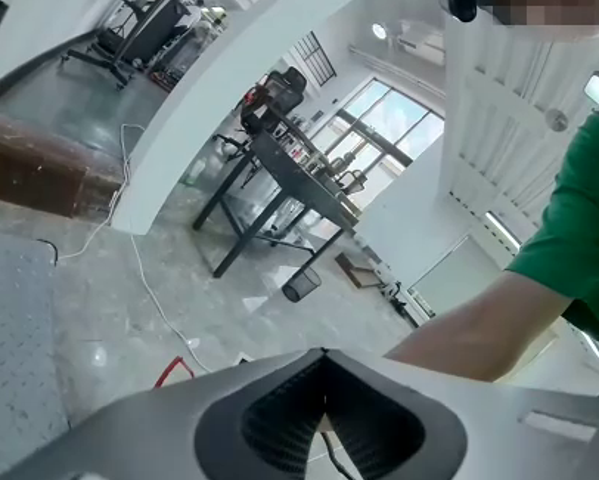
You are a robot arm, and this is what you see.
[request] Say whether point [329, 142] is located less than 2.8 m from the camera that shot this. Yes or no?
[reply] No.
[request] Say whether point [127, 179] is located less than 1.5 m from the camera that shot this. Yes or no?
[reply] Yes.
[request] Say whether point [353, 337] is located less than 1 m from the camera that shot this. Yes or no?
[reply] No.
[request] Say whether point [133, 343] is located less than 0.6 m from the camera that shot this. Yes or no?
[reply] No.
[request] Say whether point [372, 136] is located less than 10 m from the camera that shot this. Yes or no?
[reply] Yes.
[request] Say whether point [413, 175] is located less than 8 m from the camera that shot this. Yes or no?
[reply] Yes.
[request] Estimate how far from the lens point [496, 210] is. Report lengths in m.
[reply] 3.11 m.
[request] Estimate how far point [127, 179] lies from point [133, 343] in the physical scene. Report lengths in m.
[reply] 0.72 m.
